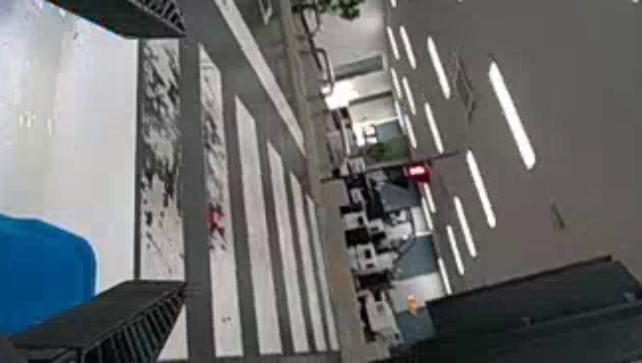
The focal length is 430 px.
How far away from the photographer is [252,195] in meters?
3.80

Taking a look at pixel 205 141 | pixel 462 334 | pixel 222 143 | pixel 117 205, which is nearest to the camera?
pixel 117 205

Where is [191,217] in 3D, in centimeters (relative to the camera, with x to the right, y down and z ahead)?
(-74.8, 20.3, 254.4)

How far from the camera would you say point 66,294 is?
386 mm

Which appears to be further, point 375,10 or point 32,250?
point 375,10

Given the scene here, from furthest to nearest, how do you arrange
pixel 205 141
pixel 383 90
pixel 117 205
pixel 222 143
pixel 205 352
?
1. pixel 383 90
2. pixel 222 143
3. pixel 205 141
4. pixel 205 352
5. pixel 117 205

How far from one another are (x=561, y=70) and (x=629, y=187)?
3.402 feet

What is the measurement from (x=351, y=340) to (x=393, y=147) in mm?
3119

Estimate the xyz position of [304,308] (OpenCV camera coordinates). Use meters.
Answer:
(-0.169, 1.306, 4.539)

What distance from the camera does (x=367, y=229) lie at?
722.7 cm

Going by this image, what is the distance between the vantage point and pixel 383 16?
753.6cm

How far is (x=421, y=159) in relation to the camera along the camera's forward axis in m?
6.94

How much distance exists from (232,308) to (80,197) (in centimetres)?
244.1

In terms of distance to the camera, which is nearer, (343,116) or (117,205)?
(117,205)

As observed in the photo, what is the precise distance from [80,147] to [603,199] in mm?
3378

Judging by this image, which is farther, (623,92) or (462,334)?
(623,92)

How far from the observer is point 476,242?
5.98 meters

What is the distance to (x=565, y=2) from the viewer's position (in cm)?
294.2

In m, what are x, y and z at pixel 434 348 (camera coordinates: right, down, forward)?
(0.367, 0.534, 1.394)

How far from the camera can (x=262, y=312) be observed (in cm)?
334.3

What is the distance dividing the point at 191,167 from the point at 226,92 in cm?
127.4

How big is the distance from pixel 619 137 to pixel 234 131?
2.88m

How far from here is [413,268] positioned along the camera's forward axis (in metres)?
6.98
